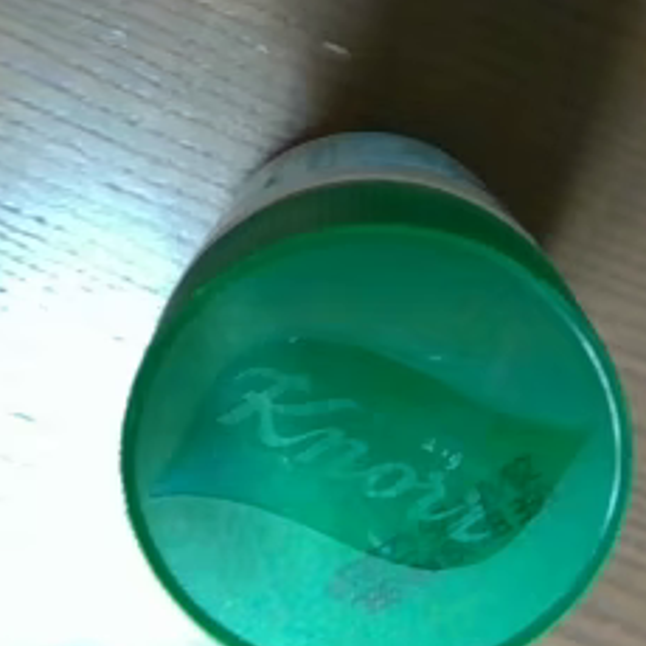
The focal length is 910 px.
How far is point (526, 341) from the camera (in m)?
0.112
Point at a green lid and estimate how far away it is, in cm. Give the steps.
Location: (380, 445)
Endpoints: (124, 433), (627, 433)
Size in the image = 627 − 124 = 503 px
Real size ≈ 6.3 cm
Depth = focal length × real size ÷ size in the image = 910 × 6.3 ÷ 503 = 11.4 cm
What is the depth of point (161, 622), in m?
0.217
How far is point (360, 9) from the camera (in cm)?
18.4
